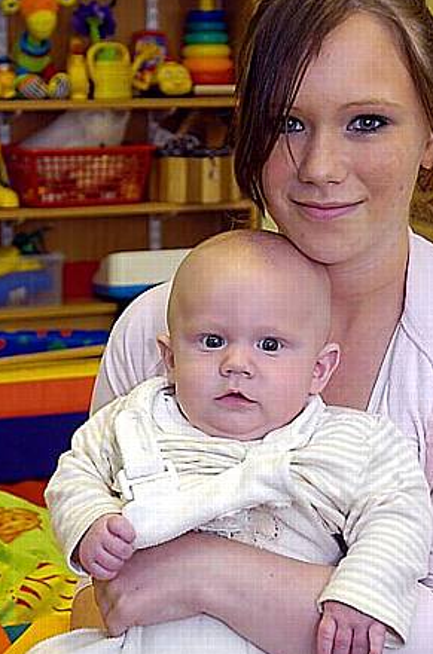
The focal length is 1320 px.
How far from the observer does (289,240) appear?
3.72ft

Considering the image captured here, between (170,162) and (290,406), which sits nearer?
(290,406)

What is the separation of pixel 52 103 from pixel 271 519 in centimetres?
282

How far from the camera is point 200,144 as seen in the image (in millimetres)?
4022

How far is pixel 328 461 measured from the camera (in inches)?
40.3

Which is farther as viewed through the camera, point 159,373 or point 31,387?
point 31,387

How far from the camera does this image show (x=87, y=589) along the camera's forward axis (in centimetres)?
119

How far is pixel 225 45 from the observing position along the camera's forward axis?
4013 mm

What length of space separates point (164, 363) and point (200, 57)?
2873mm

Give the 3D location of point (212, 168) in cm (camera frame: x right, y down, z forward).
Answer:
(-1, -46, 387)

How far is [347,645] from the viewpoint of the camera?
95 centimetres

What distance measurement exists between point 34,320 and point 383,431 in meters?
2.88

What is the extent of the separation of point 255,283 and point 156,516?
20 cm

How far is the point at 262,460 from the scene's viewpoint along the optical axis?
3.36 feet

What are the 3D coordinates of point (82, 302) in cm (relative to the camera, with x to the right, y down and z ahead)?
(-41, -7, 400)

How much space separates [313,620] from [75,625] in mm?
267

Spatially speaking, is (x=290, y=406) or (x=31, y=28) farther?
(x=31, y=28)

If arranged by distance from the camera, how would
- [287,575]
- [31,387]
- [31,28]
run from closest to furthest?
[287,575]
[31,387]
[31,28]

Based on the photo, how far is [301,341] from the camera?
3.48 feet

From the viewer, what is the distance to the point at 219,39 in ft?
13.1

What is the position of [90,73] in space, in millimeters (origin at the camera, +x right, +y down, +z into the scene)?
(-363, -729, 3796)

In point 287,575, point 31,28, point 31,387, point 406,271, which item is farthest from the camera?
point 31,28

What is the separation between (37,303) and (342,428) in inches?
115
